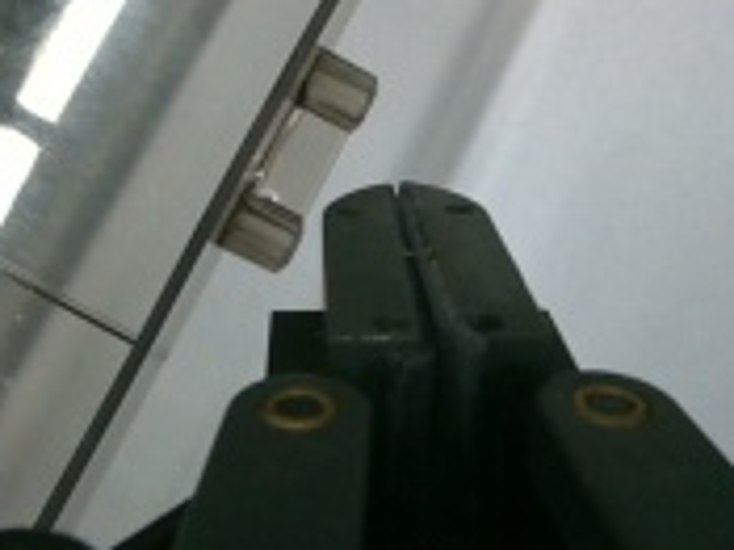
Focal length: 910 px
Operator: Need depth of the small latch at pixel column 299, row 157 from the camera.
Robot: 5.5 inches
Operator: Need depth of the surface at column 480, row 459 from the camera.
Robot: 3.2 inches
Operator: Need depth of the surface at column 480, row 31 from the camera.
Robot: 9.0 inches
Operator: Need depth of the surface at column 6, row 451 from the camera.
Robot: 8.2 inches
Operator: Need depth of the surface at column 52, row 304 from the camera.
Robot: 8.4 inches
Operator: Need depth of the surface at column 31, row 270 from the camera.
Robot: 8.5 inches
